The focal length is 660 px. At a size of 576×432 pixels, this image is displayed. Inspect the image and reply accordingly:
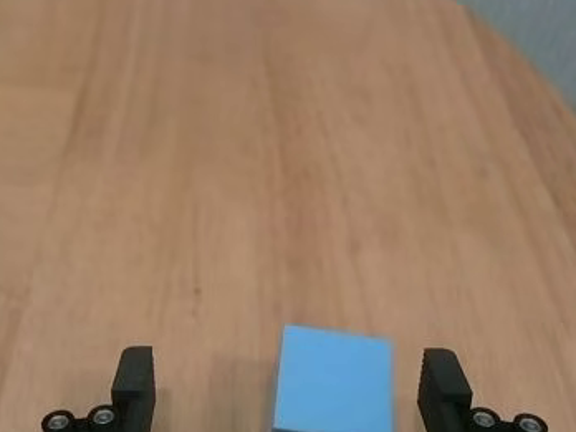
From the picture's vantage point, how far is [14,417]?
182 mm

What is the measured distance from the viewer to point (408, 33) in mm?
339

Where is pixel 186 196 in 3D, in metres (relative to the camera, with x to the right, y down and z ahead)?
(-0.039, -0.008, 0.245)

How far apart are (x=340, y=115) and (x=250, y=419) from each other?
14.6cm

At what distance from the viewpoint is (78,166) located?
9.76 inches

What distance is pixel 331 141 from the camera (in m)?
0.277

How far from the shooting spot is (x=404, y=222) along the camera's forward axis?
25.3 centimetres

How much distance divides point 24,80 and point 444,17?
22.0 cm

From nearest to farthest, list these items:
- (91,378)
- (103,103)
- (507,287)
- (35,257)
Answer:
(91,378) < (35,257) < (507,287) < (103,103)

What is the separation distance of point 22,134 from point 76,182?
36mm

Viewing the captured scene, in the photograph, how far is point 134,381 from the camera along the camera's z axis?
0.491 ft

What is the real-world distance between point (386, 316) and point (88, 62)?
175 mm

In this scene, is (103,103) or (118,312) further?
(103,103)

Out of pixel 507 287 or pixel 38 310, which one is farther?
pixel 507 287

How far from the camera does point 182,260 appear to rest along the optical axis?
8.90 inches

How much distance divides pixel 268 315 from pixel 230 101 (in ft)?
0.359

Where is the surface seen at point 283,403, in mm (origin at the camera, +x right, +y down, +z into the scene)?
(-1, 47, 165)

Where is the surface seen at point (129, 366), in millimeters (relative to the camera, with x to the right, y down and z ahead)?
(-38, 36, 156)

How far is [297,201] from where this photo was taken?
0.827ft

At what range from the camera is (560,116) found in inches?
12.17

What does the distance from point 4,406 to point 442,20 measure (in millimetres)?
285

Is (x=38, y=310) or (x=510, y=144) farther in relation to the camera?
(x=510, y=144)

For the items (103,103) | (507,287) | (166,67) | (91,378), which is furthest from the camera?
(166,67)
